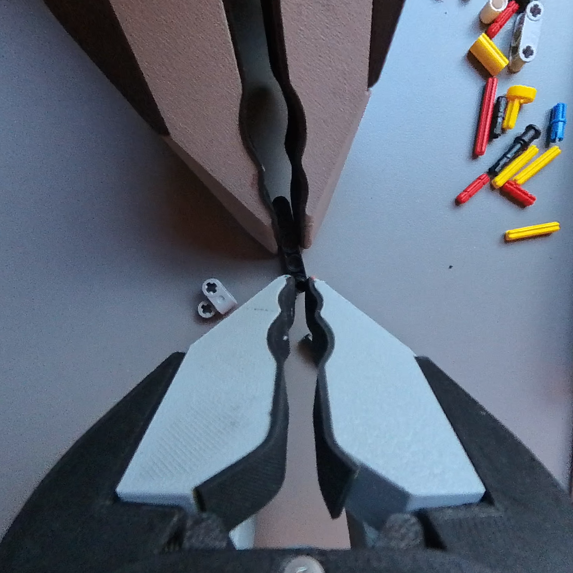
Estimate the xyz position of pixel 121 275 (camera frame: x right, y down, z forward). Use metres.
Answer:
(-0.069, -0.003, 0.165)

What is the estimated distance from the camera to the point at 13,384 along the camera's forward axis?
0.536 ft

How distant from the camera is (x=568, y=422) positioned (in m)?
0.171

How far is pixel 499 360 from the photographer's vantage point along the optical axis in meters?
0.170

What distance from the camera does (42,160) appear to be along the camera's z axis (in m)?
0.164

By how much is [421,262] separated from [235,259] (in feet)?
0.269

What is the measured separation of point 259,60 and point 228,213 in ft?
0.210

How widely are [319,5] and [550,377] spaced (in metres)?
0.176

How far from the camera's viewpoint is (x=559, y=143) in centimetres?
17.0

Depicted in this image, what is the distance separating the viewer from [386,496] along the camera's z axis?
2.43 inches

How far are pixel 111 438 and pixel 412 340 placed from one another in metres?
0.133

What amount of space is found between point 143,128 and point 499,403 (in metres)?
0.198

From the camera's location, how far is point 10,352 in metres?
0.163

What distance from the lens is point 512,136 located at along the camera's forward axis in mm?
169

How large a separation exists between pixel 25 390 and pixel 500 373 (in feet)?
0.691

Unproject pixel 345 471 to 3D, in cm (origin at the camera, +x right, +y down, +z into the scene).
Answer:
(1.1, 3.4, 6.6)

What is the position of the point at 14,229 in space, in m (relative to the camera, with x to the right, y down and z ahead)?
(-0.110, -0.022, 0.164)

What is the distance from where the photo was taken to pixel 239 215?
14.2cm
